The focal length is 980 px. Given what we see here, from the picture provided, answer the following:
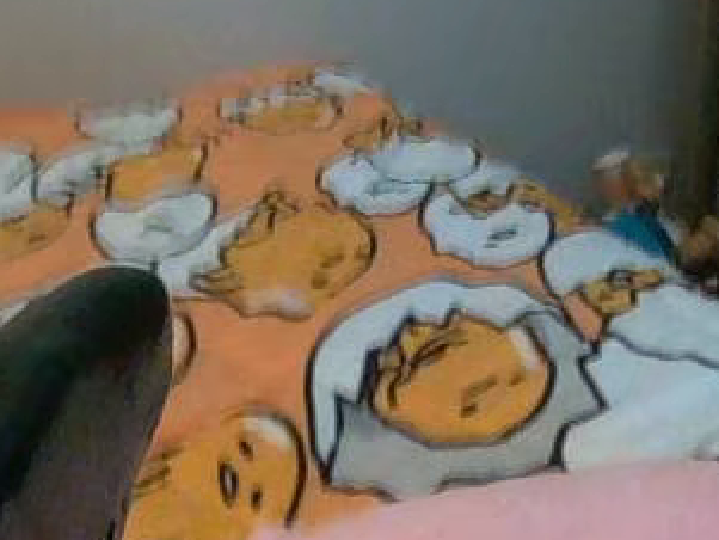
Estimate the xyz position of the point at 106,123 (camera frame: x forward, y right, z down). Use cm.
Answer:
(105.1, -27.3, -15.9)

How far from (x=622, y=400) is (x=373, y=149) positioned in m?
0.430

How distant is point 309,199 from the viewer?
2.728 feet

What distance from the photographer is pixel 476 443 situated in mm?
538

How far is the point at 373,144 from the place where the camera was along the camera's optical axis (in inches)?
36.55

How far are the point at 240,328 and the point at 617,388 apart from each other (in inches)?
10.02

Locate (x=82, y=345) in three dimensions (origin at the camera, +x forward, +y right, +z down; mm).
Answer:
(84, -23, 6)

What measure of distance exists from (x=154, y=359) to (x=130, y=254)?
27.63 inches

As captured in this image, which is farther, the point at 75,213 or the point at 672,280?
the point at 75,213

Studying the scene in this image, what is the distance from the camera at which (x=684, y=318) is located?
63.2 cm

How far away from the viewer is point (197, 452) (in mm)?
553

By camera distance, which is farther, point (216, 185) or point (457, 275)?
point (216, 185)

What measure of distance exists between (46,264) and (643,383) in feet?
1.559

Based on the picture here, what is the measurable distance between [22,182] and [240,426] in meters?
0.471

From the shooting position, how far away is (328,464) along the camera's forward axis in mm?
538

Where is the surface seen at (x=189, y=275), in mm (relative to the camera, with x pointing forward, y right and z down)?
(741, -127, 4)

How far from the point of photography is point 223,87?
1126 mm

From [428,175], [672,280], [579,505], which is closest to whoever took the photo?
[579,505]

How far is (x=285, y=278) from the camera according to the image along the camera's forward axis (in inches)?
28.32

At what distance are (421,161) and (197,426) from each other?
38.8cm

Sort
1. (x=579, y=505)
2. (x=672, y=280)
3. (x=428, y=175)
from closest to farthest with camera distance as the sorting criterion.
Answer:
(x=579, y=505), (x=672, y=280), (x=428, y=175)

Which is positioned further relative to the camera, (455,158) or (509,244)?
(455,158)

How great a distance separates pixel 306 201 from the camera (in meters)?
0.827
